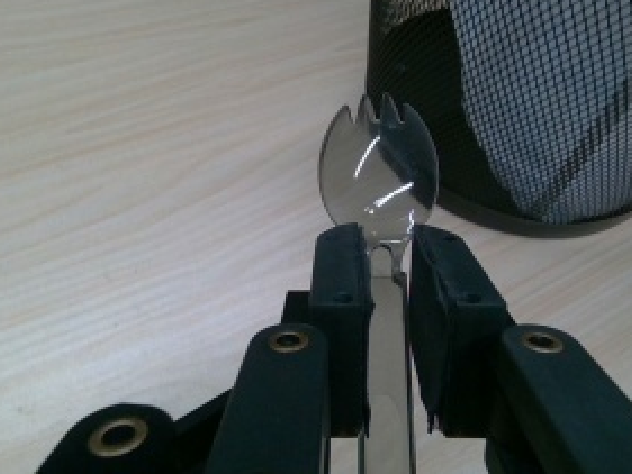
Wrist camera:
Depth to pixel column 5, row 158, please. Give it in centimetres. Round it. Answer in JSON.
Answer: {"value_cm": 27}
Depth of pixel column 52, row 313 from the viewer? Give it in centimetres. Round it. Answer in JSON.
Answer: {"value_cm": 22}
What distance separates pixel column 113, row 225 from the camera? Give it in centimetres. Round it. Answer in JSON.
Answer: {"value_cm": 25}
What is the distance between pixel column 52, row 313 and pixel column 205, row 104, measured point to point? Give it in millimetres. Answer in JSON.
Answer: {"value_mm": 148}
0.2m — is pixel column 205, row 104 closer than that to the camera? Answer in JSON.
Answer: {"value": false}
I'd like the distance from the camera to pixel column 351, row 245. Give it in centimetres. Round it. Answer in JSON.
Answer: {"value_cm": 9}
